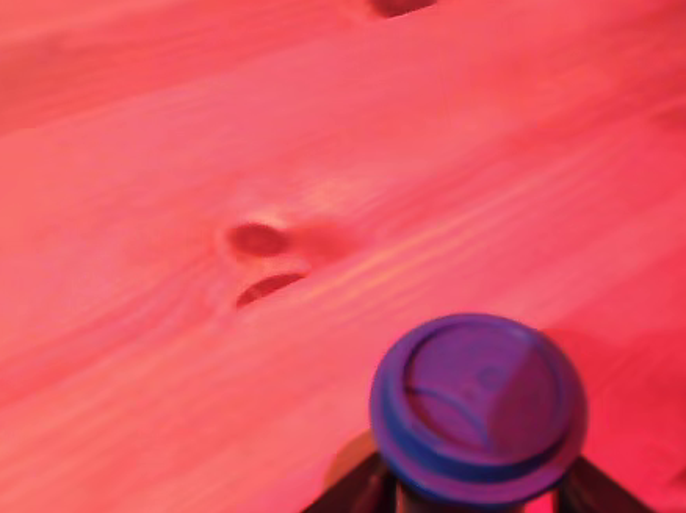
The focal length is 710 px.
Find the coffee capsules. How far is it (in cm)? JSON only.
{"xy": [480, 412], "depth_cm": 10.2}
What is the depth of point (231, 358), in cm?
16.4
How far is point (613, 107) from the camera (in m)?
0.232
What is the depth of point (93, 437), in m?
0.150
